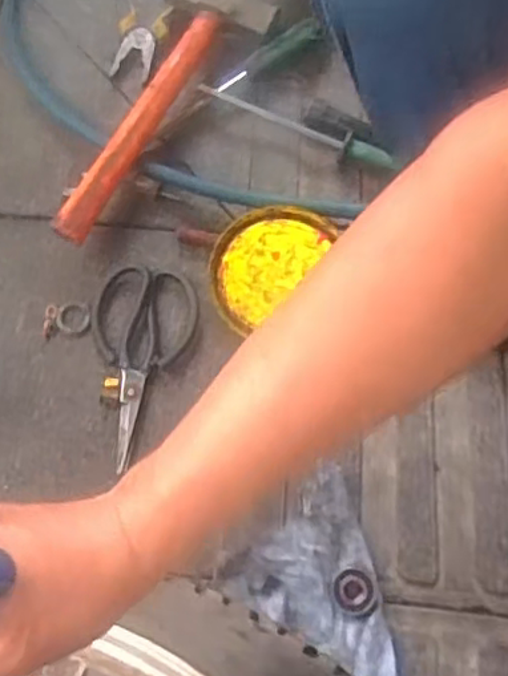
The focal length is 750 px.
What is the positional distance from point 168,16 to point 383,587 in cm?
56.9

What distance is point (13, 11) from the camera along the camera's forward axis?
0.761 meters

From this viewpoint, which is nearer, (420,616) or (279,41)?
(420,616)

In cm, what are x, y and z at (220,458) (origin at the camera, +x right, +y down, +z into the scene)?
(-1.6, 5.1, 33.6)

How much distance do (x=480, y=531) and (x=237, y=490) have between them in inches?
14.44

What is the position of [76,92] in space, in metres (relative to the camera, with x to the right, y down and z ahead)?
(-0.186, -0.258, 0.744)

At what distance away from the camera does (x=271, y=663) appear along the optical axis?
17.79 inches

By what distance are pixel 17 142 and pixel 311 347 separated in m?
0.517

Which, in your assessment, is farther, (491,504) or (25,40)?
(25,40)

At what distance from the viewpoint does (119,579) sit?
0.331 metres

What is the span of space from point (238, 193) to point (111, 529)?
0.435 meters

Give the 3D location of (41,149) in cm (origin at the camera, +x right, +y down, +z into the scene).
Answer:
(-21.5, -19.1, 72.2)

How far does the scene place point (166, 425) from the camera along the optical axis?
25.44 inches

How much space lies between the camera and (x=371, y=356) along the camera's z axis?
0.326 meters

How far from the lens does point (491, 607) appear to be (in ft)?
2.076

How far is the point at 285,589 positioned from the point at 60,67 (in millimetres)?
548

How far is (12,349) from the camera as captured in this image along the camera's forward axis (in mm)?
668

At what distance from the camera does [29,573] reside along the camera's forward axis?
31.4 cm

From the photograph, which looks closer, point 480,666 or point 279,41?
point 480,666

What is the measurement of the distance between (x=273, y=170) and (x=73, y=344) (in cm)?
25.8

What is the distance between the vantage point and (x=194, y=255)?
2.293 ft
